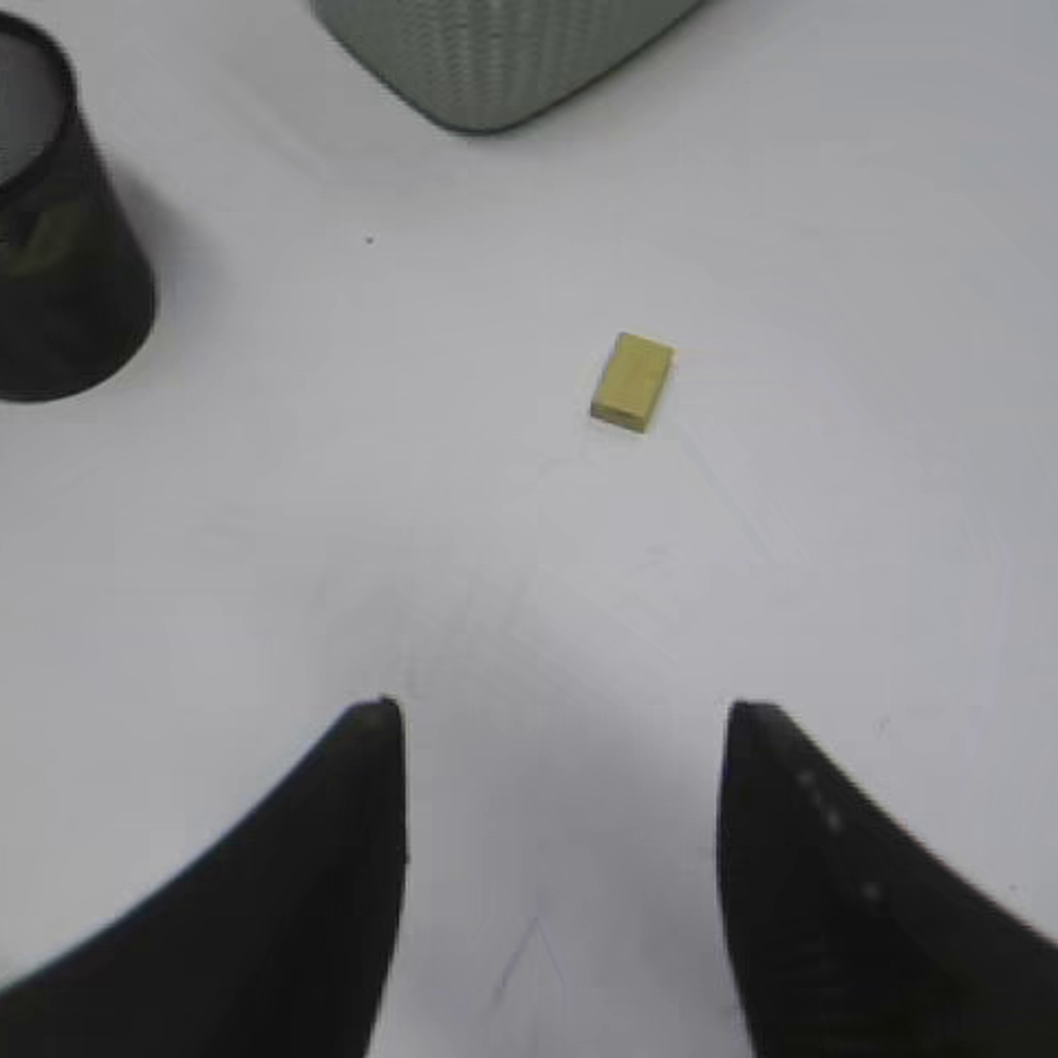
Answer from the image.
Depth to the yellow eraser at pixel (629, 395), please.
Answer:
About 38.0 cm.
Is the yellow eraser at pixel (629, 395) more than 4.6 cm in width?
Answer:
No.
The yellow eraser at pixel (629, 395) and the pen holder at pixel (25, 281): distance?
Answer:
About 19.8 cm.
